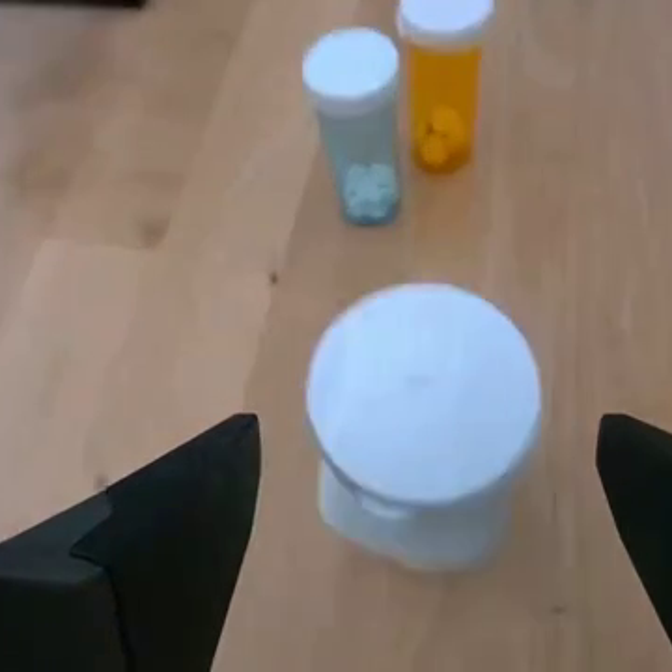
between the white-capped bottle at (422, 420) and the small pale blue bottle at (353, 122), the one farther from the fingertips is the small pale blue bottle.
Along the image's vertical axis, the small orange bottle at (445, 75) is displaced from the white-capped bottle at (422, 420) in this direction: up.
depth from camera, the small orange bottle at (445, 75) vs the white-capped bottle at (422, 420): farther
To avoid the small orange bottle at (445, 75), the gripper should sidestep left.
